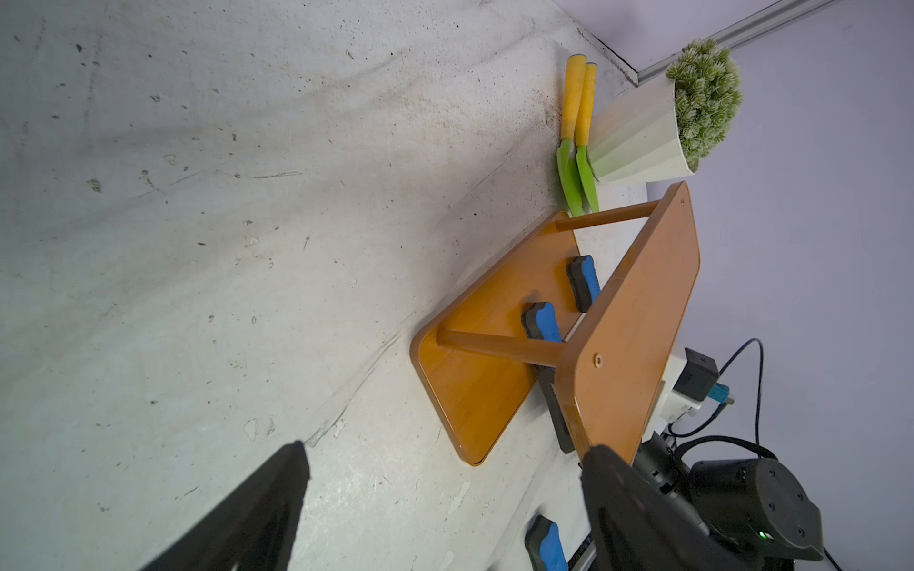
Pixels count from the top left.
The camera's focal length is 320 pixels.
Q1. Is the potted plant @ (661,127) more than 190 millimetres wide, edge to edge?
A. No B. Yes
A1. A

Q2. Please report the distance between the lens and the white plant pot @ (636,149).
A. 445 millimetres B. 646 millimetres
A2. A

